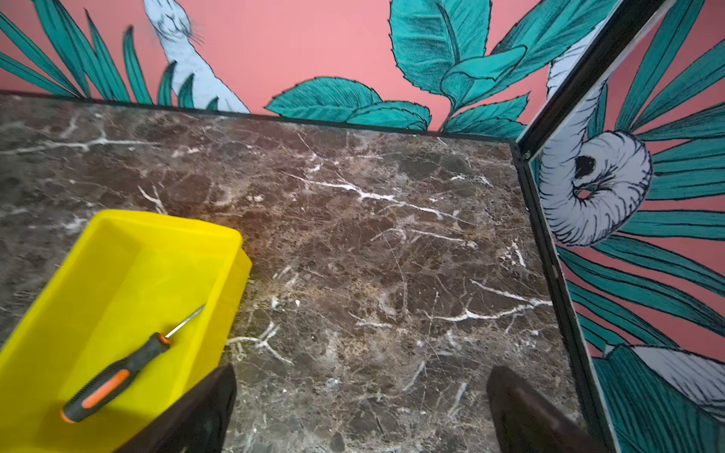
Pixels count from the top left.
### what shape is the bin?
it's a rectangular open box with rounded corners.

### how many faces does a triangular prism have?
five faces

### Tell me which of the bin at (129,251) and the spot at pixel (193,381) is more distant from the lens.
The bin at (129,251)

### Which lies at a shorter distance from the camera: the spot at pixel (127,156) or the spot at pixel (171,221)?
The spot at pixel (171,221)

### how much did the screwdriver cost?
i can't tell its price from a photo.

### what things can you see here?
a yellow bin, a screwdriver, a marbled surface, patterned walls and dark gripper fingers

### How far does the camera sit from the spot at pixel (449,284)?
Approximately 0.361 m

